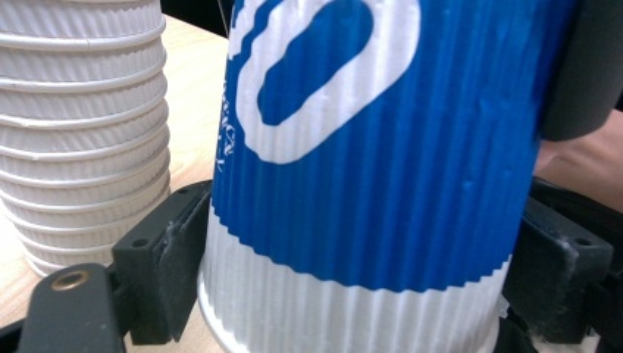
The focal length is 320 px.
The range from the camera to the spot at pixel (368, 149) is 2 inches.
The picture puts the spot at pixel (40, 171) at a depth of 5 inches.
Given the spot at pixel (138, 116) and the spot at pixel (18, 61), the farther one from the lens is the spot at pixel (138, 116).
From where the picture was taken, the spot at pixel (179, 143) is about 12 inches away.
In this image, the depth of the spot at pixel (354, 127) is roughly 2 inches.
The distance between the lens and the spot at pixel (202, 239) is 3 inches.
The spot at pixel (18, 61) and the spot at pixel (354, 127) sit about 5 inches from each other.
